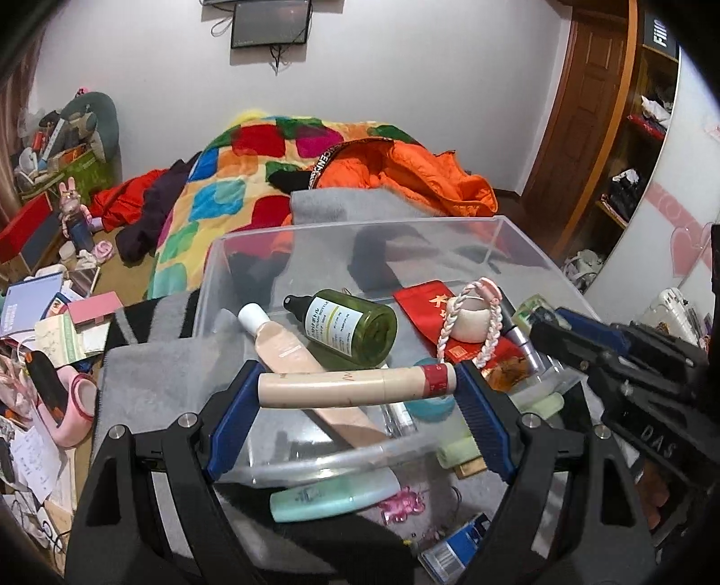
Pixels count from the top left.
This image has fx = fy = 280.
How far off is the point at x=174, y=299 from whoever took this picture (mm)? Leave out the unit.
225
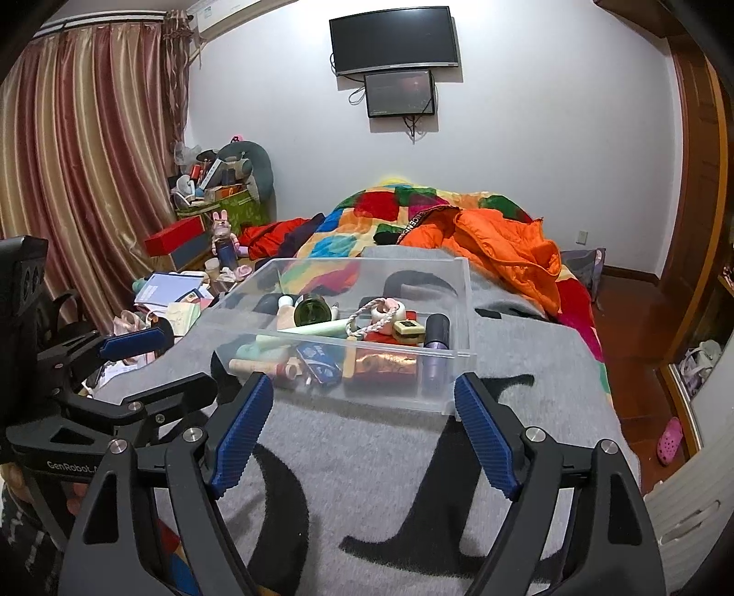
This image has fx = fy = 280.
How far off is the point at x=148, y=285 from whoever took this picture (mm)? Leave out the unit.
852
